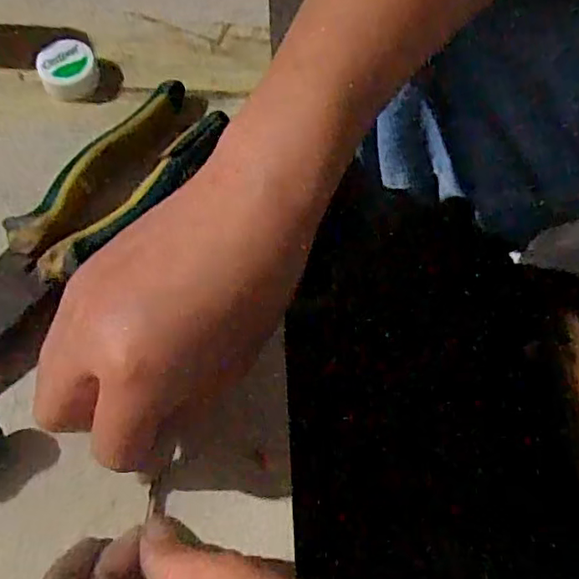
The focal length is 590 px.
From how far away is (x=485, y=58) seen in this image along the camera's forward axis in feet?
1.071

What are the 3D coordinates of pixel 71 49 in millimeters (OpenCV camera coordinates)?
(-123, -135, 332)

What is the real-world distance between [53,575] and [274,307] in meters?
0.132

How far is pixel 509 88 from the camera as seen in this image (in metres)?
0.340

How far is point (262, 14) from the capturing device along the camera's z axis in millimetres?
373

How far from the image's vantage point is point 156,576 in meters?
0.230

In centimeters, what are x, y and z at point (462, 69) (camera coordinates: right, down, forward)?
(9.7, -12.4, 33.1)

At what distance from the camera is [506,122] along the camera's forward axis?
35.7 centimetres

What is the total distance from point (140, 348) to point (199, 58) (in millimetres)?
229

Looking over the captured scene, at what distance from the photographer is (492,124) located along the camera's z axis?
358mm

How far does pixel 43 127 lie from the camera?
0.330m

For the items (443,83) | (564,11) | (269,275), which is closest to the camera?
(269,275)

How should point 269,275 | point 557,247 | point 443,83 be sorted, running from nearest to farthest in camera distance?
1. point 269,275
2. point 443,83
3. point 557,247

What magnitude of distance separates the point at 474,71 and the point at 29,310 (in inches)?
10.56

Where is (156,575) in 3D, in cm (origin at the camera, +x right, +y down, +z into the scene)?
(-5.2, 11.1, 23.0)

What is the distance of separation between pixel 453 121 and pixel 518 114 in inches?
1.48

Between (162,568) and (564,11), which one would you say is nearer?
(162,568)

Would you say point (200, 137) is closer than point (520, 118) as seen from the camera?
Yes

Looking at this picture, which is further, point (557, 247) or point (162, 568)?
point (557, 247)

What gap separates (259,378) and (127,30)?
23.4 cm

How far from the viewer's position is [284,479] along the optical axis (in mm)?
272

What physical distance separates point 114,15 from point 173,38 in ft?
0.127

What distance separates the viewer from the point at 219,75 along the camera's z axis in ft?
1.148
